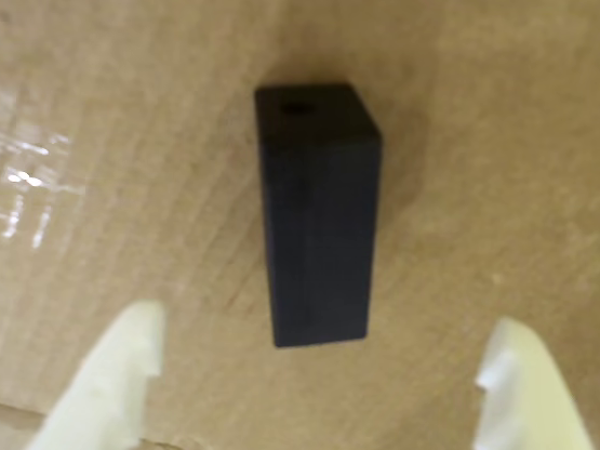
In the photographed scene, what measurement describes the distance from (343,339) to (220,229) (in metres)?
0.027

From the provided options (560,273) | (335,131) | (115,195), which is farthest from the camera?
(560,273)

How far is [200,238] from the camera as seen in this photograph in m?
0.145

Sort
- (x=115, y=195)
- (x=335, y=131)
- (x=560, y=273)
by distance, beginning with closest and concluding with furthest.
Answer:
(x=335, y=131) → (x=115, y=195) → (x=560, y=273)

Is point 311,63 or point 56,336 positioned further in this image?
point 56,336

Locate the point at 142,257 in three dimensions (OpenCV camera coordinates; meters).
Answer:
(-0.025, 0.005, 0.147)

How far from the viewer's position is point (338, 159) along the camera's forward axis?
0.358 ft

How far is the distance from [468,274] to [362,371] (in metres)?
0.029

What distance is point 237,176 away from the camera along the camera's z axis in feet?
0.452

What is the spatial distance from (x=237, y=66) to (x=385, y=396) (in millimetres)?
78

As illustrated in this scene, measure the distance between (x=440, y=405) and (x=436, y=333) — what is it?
2.1cm

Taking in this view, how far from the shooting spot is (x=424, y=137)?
0.446 ft

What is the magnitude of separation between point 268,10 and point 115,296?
0.057 metres

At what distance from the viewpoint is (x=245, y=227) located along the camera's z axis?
14.4 centimetres

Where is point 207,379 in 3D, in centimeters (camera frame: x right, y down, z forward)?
(-1.7, 2.8, 16.7)

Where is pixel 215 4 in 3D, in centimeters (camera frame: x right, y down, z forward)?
(-1.1, -2.9, 11.9)

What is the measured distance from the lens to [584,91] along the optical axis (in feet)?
0.438

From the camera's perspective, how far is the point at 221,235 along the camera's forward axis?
14.5cm

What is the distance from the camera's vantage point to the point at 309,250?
4.71 inches

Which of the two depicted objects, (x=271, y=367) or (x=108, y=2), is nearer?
(x=108, y=2)

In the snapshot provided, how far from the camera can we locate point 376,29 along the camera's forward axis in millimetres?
123
